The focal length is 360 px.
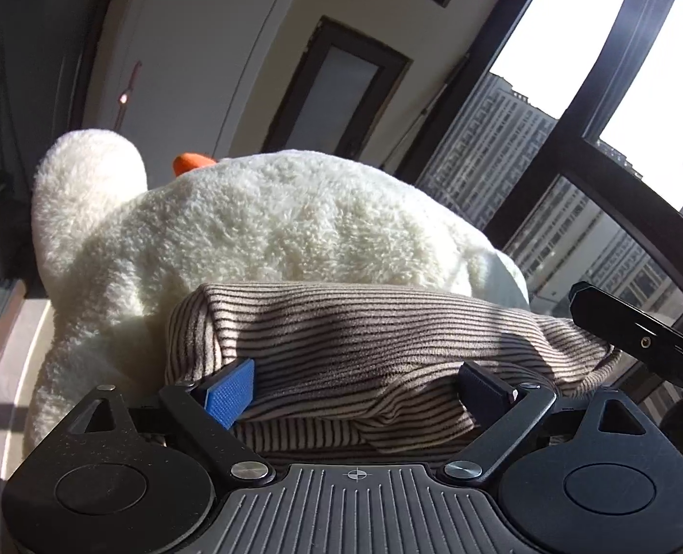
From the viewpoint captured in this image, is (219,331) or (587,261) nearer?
(219,331)

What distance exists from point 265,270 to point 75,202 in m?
0.137

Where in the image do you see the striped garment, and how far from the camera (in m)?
[378, 346], 0.149 m

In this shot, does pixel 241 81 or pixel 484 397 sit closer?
pixel 484 397

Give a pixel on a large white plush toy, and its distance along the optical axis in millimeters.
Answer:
(267, 229), 208 millimeters

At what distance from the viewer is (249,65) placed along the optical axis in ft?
4.034

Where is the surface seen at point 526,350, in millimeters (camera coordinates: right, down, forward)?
(90, 36, 159)

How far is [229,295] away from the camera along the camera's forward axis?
0.153m

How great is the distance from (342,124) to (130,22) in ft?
3.457

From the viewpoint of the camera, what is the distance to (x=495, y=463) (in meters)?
0.062

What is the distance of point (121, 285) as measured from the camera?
170 millimetres

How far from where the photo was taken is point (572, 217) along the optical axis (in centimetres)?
93.8

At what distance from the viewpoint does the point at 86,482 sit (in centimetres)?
4.7

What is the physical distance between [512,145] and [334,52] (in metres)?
0.817

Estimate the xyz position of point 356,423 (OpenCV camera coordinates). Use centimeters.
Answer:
(0.6, 6.2, 14.6)

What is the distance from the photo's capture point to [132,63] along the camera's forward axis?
1066 millimetres

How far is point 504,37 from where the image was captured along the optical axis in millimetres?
1250

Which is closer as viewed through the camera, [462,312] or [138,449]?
[138,449]

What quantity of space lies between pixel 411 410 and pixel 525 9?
1814mm
